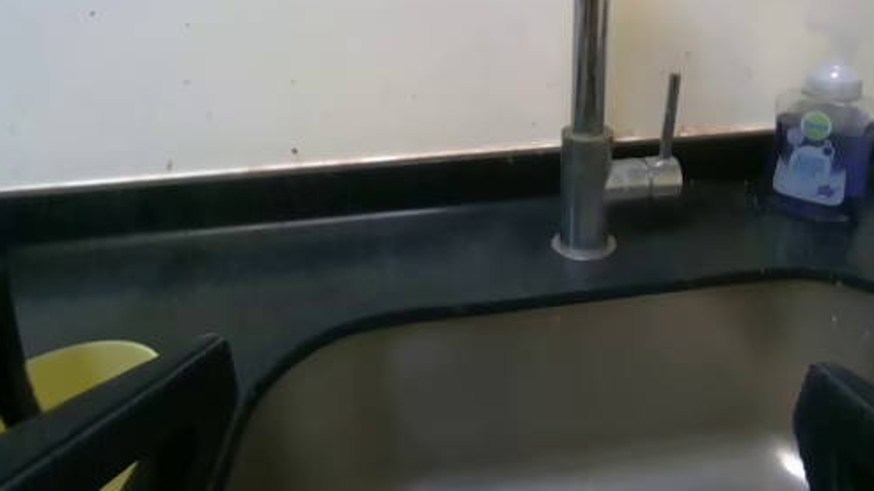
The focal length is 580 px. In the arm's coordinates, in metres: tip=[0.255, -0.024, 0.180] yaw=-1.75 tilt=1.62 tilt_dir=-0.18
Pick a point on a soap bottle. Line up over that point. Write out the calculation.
Soap bottle: at (830, 119)
Where the gripper would land: below the picture
Error right in the picture ≈ 0.233 m
Error up in the picture ≈ 0.358 m
Picture right, in the arm's axes = (cos(yaw), sin(yaw)) = (cos(-1.75), sin(-1.75)) = (-0.178, -0.984)
Picture up, in the arm's axes = (-sin(yaw), cos(yaw)) = (0.984, -0.178)
Move = error right × picture right + error up × picture up = 0.233 × (-0.178, -0.984) + 0.358 × (0.984, -0.178) = (0.311, -0.293) m
Target = tip + move = (0.255, -0.024) + (0.311, -0.293) = (0.566, -0.317) m
Distance to move = √(0.311² + (-0.293)²) = 0.427 m
Lined up already (within 0.02 m)? 0.427 ≥ 0.02, so no
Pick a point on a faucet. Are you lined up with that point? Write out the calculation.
Faucet: at (601, 179)
Where the gripper would land: below the picture
Error right in the picture ≈ 0.046 m
Error up in the picture ≈ 0.294 m
Picture right, in the arm's axes = (cos(yaw), sin(yaw)) = (cos(-1.75), sin(-1.75)) = (-0.178, -0.984)
Picture up, in the arm's axes = (-sin(yaw), cos(yaw)) = (0.984, -0.178)
Move = error right × picture right + error up × picture up = 0.046 × (-0.178, -0.984) + 0.294 × (0.984, -0.178) = (0.281, -0.098) m
Target = tip + move = (0.255, -0.024) + (0.281, -0.098) = (0.536, -0.122) m
Distance to move = √(0.281² + (-0.098)²) = 0.298 m
Lined up (within 0.02 m)? 0.298 ≥ 0.02, so no
